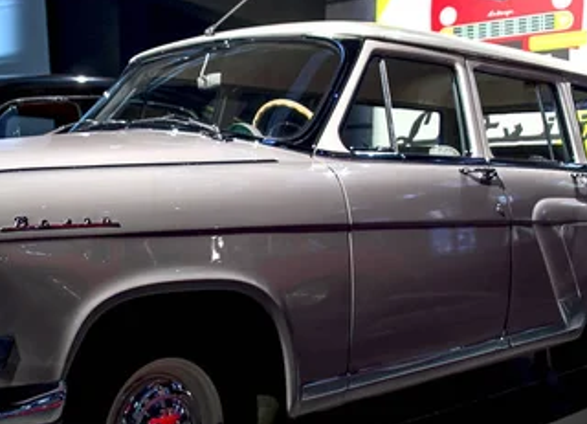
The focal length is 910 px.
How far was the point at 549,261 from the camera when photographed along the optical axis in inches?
157

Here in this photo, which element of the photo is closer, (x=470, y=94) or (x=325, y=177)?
(x=325, y=177)

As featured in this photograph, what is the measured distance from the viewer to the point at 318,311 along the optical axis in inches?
112

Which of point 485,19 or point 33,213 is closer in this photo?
point 33,213

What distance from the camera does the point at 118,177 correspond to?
247 centimetres

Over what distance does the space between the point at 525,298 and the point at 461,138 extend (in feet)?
2.33

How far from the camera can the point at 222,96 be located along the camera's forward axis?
11.6 feet

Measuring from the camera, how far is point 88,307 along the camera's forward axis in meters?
2.30

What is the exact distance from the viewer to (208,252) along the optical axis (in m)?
2.57

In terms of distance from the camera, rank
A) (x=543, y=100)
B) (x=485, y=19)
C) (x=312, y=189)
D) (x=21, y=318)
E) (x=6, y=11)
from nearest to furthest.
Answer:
(x=21, y=318) < (x=312, y=189) < (x=543, y=100) < (x=485, y=19) < (x=6, y=11)

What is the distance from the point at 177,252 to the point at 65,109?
3517 mm

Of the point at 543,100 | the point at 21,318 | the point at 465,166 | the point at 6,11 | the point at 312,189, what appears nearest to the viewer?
the point at 21,318

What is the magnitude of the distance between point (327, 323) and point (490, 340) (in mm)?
1007

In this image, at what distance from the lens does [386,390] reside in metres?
3.17

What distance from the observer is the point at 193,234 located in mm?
2536

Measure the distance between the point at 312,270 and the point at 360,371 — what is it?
426 mm

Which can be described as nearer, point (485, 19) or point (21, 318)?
point (21, 318)

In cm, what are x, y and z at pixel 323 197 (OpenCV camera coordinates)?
(9, -5, 291)

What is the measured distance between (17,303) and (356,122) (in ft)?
5.17

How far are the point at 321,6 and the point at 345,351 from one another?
247 inches

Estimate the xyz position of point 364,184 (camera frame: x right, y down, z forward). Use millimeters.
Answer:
(233, -91, 3081)

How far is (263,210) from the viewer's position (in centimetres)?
273

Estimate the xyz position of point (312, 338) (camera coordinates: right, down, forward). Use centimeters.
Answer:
(6, 39, 283)
